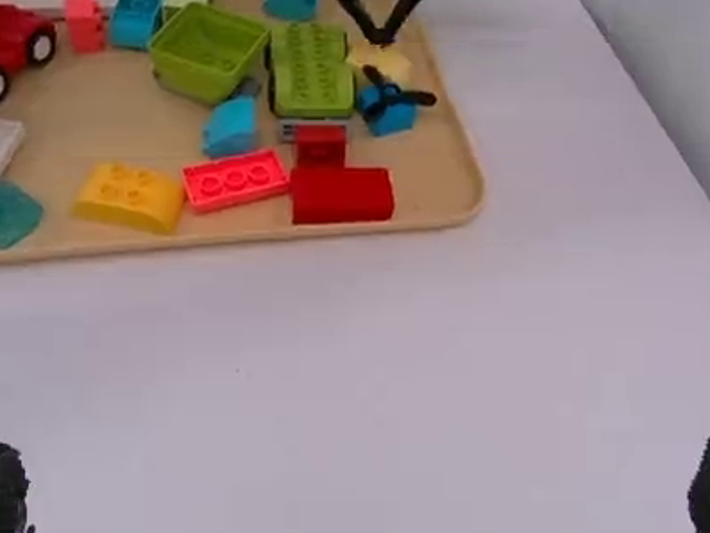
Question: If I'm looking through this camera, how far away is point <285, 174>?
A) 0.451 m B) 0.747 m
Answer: A)

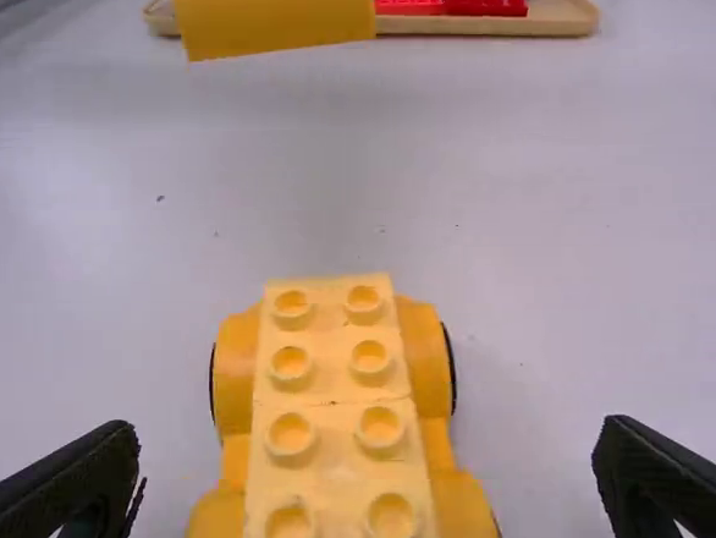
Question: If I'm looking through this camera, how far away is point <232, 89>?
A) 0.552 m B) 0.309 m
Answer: B)

